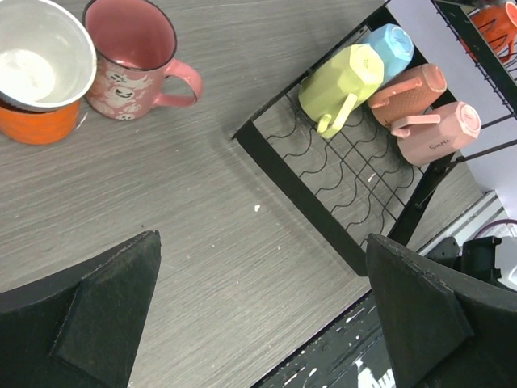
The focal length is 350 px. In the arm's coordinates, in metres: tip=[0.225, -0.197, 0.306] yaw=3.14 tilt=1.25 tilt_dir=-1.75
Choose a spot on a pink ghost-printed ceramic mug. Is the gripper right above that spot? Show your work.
Pink ghost-printed ceramic mug: pixel (128, 27)
Going straight down, the gripper lands at: (146, 287)
Error right in the picture: about -0.061 m
Error up in the picture: about 0.262 m
Picture right, in the arm's axes = (cos(yaw), sin(yaw)) = (cos(3.14), sin(3.14)) = (-1.000, 0.002)
Picture up, in the arm's axes = (-sin(yaw), cos(yaw)) = (-0.002, -1.000)
Move = error right * picture right + error up * picture up = -0.061 * (-1.000, 0.002) + 0.262 * (-0.002, -1.000) = (0.060, -0.262) m
Target = tip + move = (0.225, -0.197) + (0.060, -0.262) = (0.285, -0.459) m
Length of the move = sqrt(0.060^2 + (-0.262)^2) = 0.269 m
Lined up (within 0.02 m)? 0.269 >= 0.02, so no
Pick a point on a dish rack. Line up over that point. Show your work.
Dish rack: pixel (359, 193)
Going straight down, the gripper lands at: (146, 287)
Error right in the picture: about 0.304 m
Error up in the picture: about 0.151 m
Picture right, in the arm's axes = (cos(yaw), sin(yaw)) = (cos(3.14), sin(3.14)) = (-1.000, 0.002)
Picture up, in the arm's axes = (-sin(yaw), cos(yaw)) = (-0.002, -1.000)
Move = error right * picture right + error up * picture up = 0.304 * (-1.000, 0.002) + 0.151 * (-0.002, -1.000) = (-0.304, -0.150) m
Target = tip + move = (0.225, -0.197) + (-0.304, -0.150) = (-0.079, -0.347) m
Length of the move = sqrt((-0.304)^2 + (-0.150)^2) = 0.339 m
Lined up already (within 0.02 m)? 0.339 >= 0.02, so no
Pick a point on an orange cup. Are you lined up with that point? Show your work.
Orange cup: pixel (38, 128)
Going straight down, the gripper lands at: (146, 287)
Error right in the picture: about -0.125 m
Error up in the picture: about 0.139 m
Picture right, in the arm's axes = (cos(yaw), sin(yaw)) = (cos(3.14), sin(3.14)) = (-1.000, 0.002)
Picture up, in the arm's axes = (-sin(yaw), cos(yaw)) = (-0.002, -1.000)
Move = error right * picture right + error up * picture up = -0.125 * (-1.000, 0.002) + 0.139 * (-0.002, -1.000) = (0.125, -0.139) m
Target = tip + move = (0.225, -0.197) + (0.125, -0.139) = (0.350, -0.336) m
Length of the move = sqrt(0.125^2 + (-0.139)^2) = 0.187 m
Lined up (within 0.02 m)? 0.187 >= 0.02, so no
